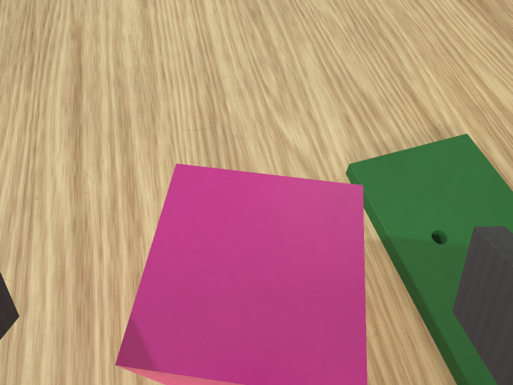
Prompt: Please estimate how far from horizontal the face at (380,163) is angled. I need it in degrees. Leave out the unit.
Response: 0

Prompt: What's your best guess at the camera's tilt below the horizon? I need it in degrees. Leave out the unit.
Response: 59

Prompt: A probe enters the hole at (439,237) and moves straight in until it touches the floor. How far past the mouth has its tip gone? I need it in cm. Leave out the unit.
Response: 0.7

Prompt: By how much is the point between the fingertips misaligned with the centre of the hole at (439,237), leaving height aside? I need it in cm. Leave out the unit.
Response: 8.9

